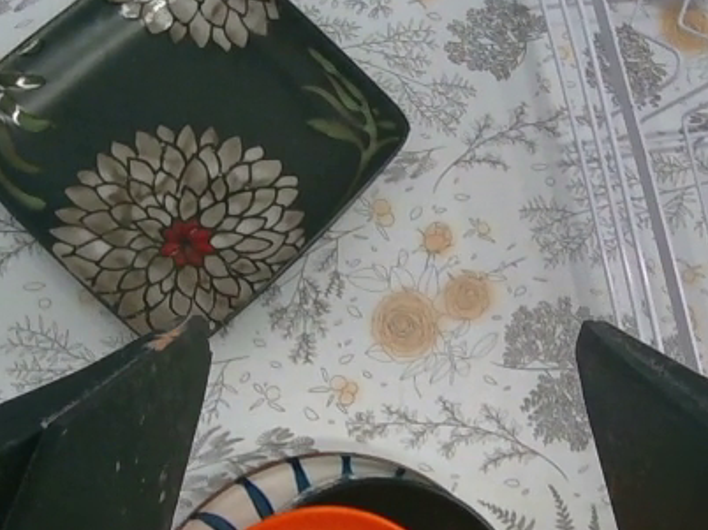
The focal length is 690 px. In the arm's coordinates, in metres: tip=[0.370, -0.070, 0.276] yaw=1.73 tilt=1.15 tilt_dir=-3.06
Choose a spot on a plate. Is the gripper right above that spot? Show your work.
Plate: at (178, 131)
Going straight down, the gripper lands at: (316, 399)
Offset right in the picture ~ -0.085 m
Offset up in the picture ~ 0.149 m
Picture right, in the arm's axes = (cos(yaw), sin(yaw)) = (cos(1.73), sin(1.73)) = (-0.159, 0.987)
Picture up, in the arm's axes = (-sin(yaw), cos(yaw)) = (-0.987, -0.159)
Move = offset right * picture right + offset up * picture up = -0.085 * (-0.159, 0.987) + 0.149 * (-0.987, -0.159) = (-0.134, -0.108) m
New position = tip + move = (0.370, -0.070) + (-0.134, -0.108) = (0.236, -0.178) m
Distance to move = sqrt((-0.134)**2 + (-0.108)**2) = 0.172 m
Lined up (within 0.02 m)? 0.172 >= 0.02, so no
